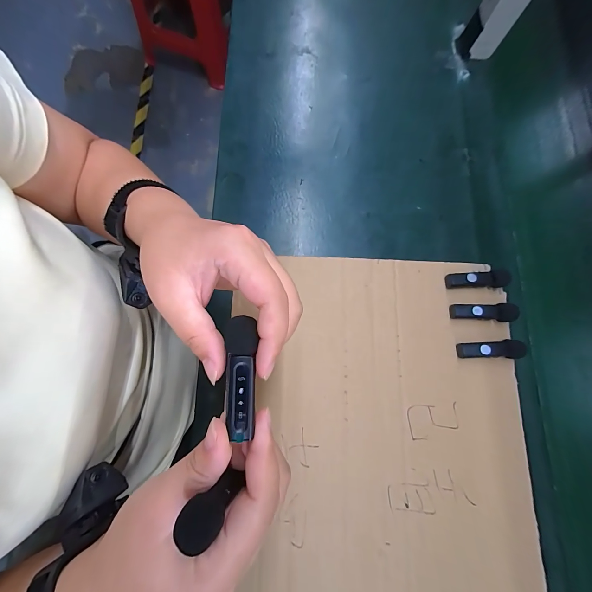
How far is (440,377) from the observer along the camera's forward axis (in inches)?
11.50

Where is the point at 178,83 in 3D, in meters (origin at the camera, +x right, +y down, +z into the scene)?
(-0.530, -0.961, 1.284)

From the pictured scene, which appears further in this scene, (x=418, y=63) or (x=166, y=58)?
(x=166, y=58)

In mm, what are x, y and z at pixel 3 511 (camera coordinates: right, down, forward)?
(-174, 128, 169)

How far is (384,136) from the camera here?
39.9cm

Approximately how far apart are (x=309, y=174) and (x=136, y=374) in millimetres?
329

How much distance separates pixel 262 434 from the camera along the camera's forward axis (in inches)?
5.97

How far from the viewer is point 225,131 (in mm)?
403

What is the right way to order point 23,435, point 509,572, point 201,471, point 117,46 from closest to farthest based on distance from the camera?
point 201,471
point 23,435
point 509,572
point 117,46

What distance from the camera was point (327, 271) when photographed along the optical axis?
0.311 metres

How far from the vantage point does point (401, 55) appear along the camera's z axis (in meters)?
0.445

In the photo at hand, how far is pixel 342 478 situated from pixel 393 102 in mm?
490

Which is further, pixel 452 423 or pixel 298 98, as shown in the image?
pixel 298 98

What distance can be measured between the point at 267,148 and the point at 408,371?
346 millimetres

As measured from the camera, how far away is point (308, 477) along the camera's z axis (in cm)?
27.1

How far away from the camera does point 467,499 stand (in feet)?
0.879

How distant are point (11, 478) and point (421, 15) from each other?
2.432ft

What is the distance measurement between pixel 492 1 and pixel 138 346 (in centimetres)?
63.0

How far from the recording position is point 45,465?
19.2cm

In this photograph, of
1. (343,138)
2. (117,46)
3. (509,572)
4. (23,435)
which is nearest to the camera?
(23,435)

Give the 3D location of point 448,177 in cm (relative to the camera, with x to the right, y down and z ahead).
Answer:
(21.4, -16.5, 39.6)

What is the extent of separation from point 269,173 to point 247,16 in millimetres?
281

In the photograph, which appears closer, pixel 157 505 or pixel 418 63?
pixel 157 505
